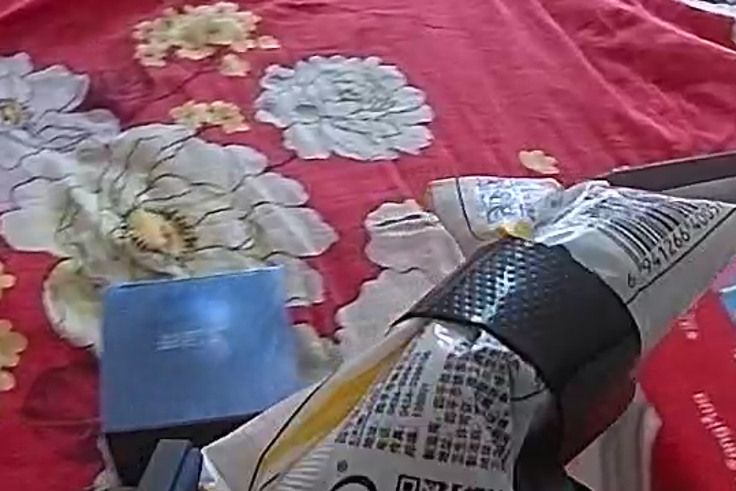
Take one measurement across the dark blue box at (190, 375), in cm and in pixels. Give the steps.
True size ≈ 7.2 cm
Opposite edges: (100, 386), (296, 364)
Apparent size = √((296 − 100)² + (386 − 364)²) = 197 px
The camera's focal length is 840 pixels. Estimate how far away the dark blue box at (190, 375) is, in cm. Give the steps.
Distance = focal length × true size / apparent size = 840 × 7.2 / 197 = 30.7 cm
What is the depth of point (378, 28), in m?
0.580
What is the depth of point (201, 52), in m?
0.536
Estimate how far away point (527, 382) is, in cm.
10.7
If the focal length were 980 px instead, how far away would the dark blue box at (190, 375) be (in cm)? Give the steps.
Distance = focal length × true size / apparent size = 980 × 7.2 / 197 = 35.8 cm
